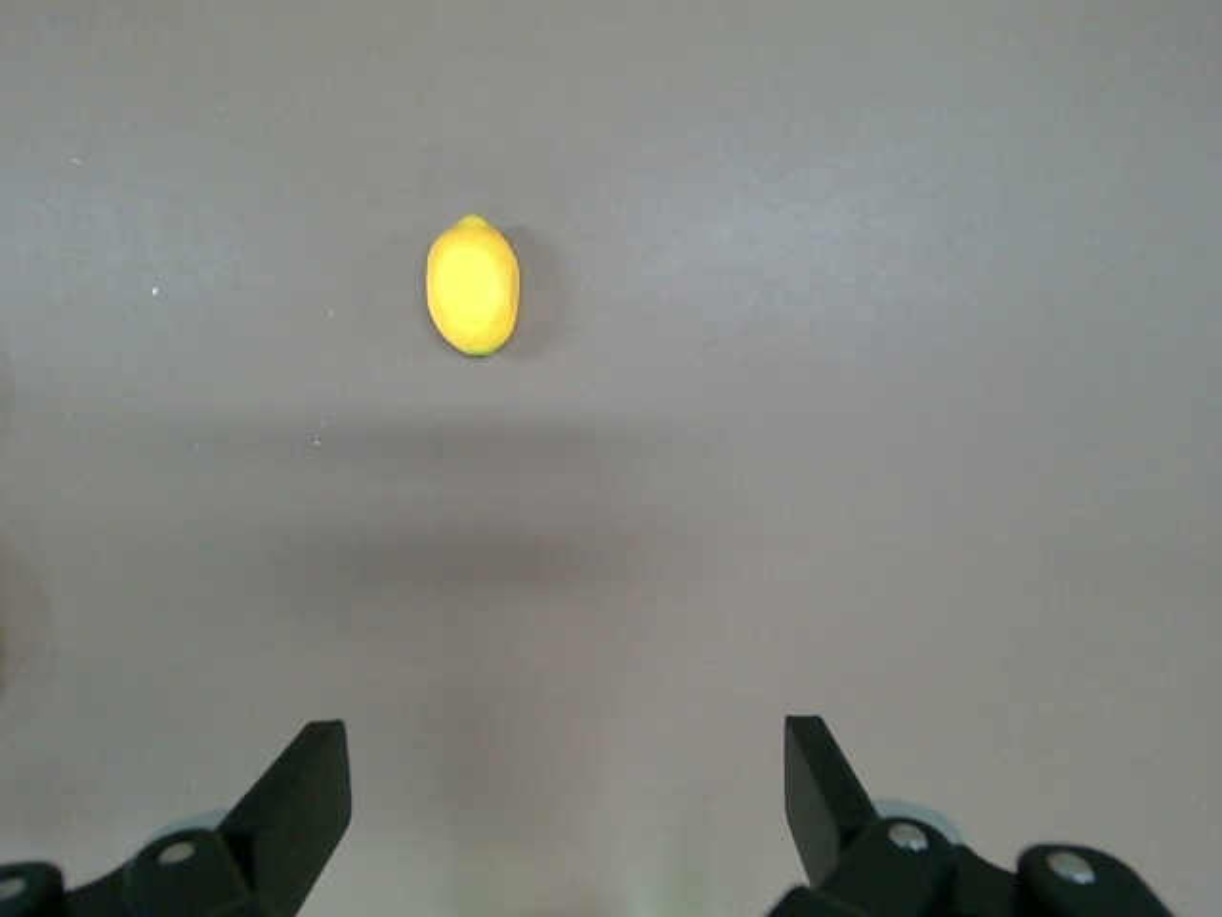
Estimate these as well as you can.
**Work out how long the lemon is. Reply in plain English.**
Roughly 0.090 m.

**I'd like to know the width of the lemon. Reply in plain English.**
Probably around 0.059 m.

**How far back from the lens is the lemon? Reply in plain English.**
Maybe 0.470 m.

